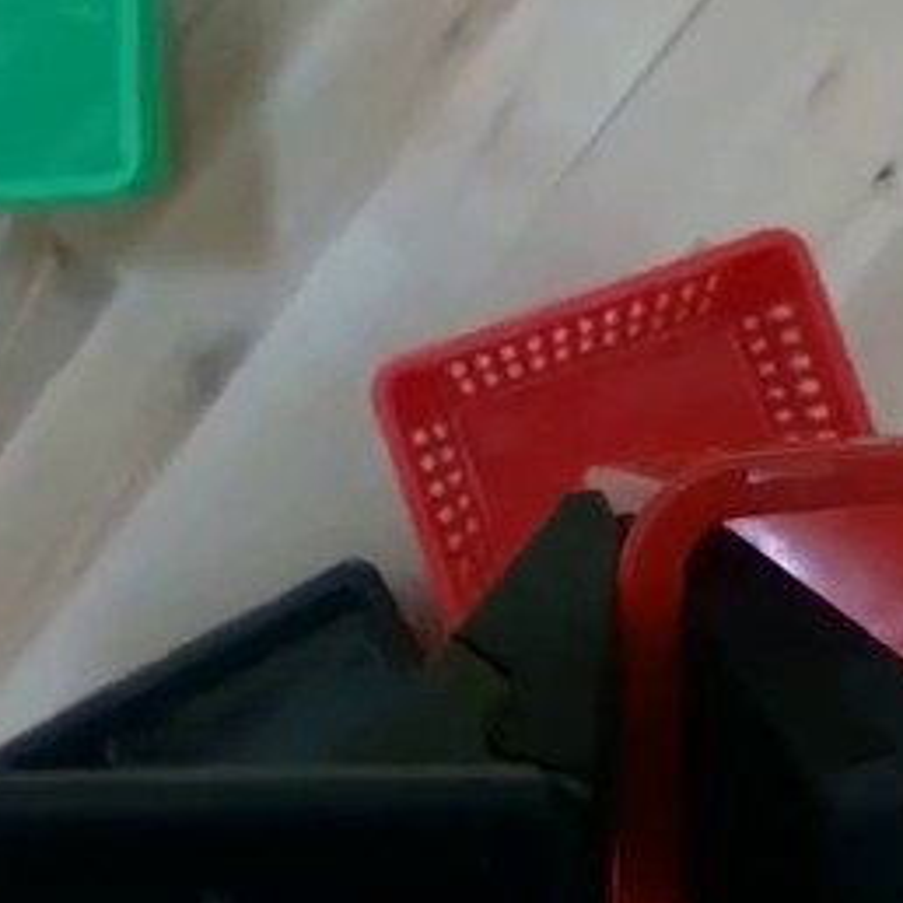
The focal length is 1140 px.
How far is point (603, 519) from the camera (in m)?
0.100
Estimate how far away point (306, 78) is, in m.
0.347
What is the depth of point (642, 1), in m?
0.348
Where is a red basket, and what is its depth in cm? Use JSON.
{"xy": [680, 369], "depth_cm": 33.2}
